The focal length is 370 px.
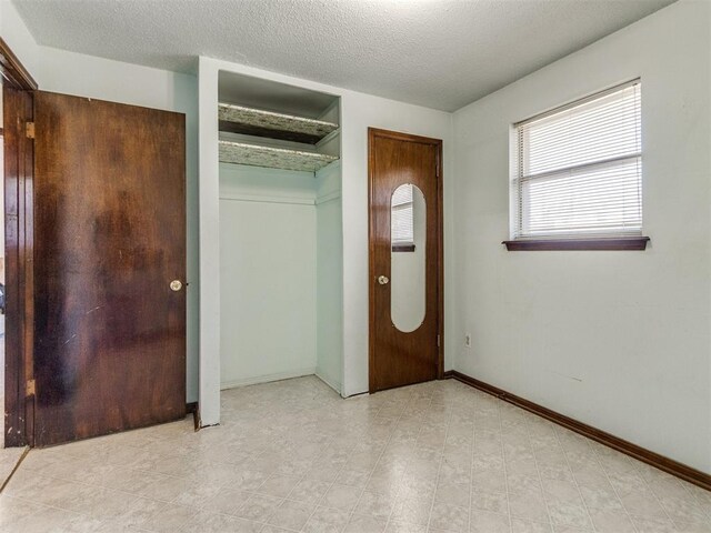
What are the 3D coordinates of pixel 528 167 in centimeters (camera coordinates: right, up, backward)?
(133, 76, -286)

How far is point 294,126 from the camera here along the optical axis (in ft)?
9.82

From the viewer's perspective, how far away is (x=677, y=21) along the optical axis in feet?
6.40

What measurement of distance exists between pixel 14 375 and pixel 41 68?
1924mm

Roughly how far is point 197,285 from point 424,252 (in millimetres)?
1932

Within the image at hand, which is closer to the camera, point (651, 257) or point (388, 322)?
point (651, 257)

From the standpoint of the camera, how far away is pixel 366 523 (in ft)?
5.31

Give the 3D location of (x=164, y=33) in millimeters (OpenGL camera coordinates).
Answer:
(-1141, 1394, -2227)

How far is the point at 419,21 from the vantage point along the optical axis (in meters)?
2.10

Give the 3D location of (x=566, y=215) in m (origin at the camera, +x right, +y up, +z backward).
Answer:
(1.45, 0.35, -2.55)

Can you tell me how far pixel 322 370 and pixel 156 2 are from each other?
115 inches

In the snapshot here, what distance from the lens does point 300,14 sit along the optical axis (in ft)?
6.72

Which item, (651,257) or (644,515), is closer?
(644,515)

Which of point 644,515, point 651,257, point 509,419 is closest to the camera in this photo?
point 644,515

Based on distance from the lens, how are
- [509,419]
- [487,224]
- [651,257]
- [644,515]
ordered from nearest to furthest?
[644,515] < [651,257] < [509,419] < [487,224]

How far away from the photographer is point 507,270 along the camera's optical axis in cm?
296

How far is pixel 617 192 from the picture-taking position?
2.26 m

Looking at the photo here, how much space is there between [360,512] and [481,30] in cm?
266

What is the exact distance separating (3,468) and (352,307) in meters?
2.29

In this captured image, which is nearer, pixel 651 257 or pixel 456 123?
pixel 651 257

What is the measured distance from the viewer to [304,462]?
6.85ft

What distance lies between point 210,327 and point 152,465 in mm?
861

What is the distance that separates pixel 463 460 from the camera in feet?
6.91
